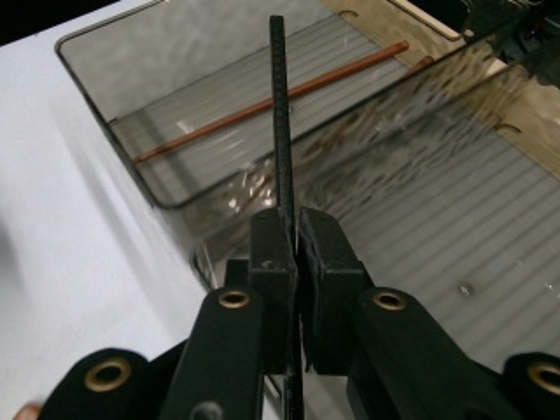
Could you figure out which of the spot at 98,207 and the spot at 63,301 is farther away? The spot at 98,207.
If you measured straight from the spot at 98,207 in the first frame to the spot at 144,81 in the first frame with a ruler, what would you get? 107 millimeters.
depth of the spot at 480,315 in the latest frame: 223 millimeters.
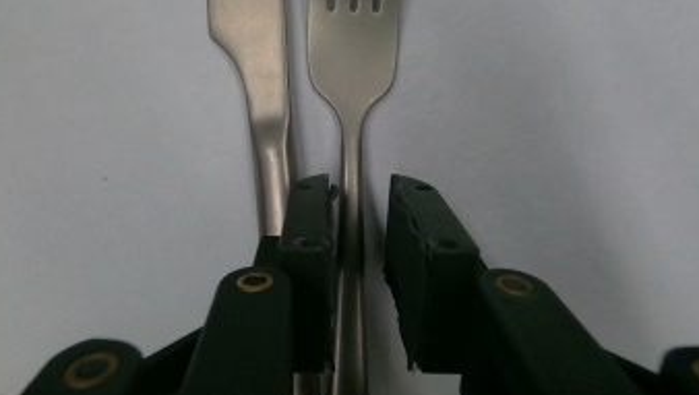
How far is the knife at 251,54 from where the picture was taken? 110 millimeters.
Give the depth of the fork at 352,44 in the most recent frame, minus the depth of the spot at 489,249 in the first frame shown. -132 millimeters.
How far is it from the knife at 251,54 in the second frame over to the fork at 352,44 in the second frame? 26 millimeters.
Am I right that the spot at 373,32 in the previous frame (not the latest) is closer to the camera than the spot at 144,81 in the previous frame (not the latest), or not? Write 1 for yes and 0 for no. 0
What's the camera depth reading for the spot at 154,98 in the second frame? 109 millimeters.
